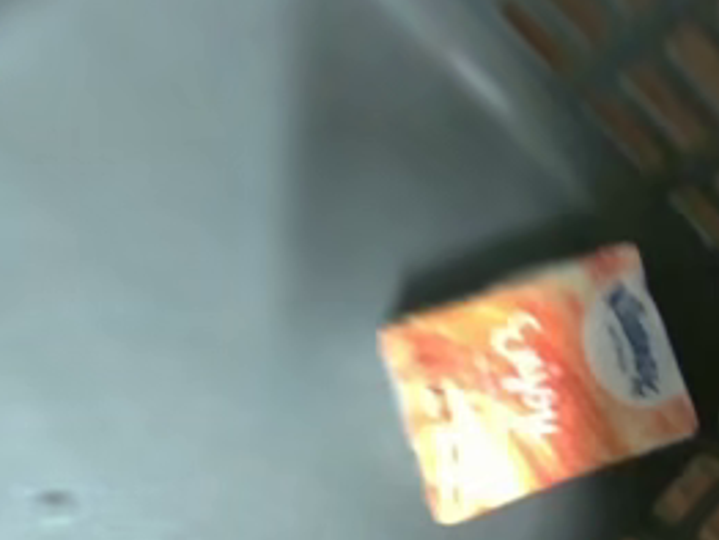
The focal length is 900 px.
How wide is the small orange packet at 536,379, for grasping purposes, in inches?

2.8 inches

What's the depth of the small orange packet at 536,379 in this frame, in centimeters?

22.5 centimeters

